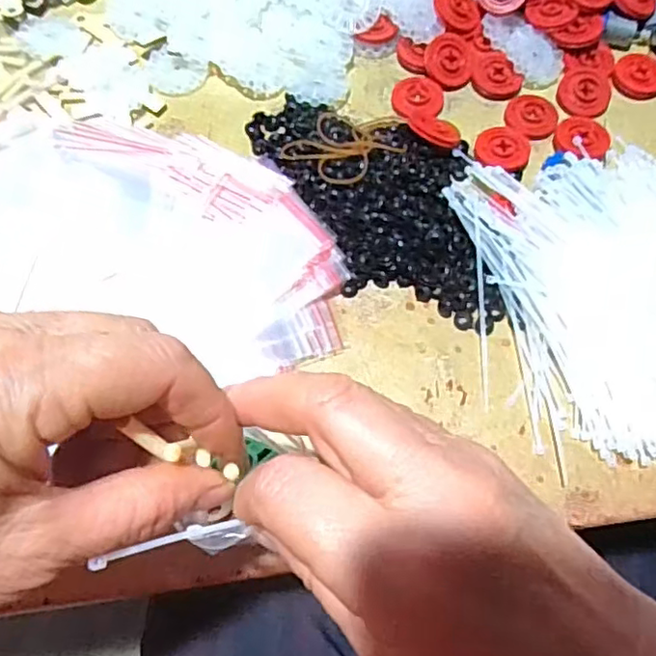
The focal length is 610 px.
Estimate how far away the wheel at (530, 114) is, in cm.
38.5
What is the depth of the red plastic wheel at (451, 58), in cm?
39.4
